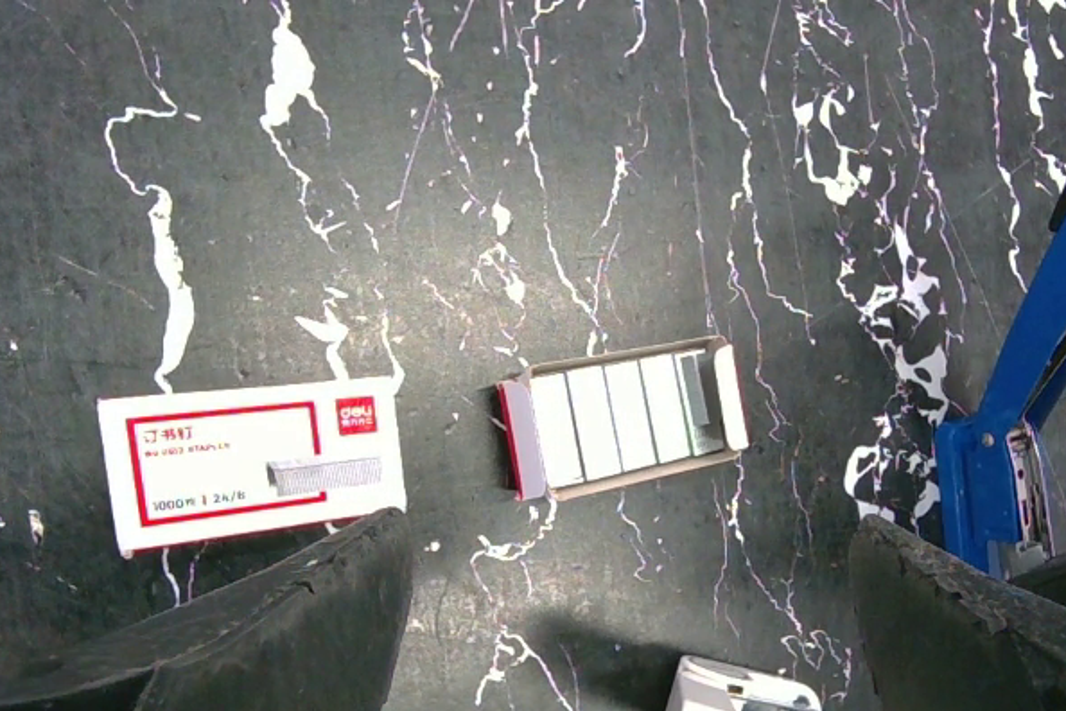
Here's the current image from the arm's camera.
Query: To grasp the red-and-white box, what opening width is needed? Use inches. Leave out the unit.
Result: 1.4
